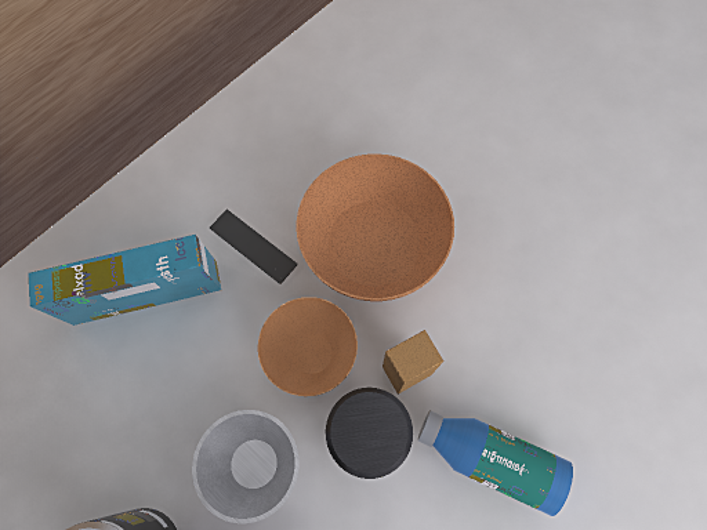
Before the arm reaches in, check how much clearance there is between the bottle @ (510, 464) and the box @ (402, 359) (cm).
2.8
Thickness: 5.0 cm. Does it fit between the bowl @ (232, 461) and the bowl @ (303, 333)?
No
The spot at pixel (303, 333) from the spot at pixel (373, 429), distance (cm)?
16.8
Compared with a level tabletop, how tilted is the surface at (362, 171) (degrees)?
66
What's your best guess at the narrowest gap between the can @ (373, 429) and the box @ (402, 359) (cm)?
1.5
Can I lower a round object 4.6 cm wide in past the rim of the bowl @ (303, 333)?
Yes
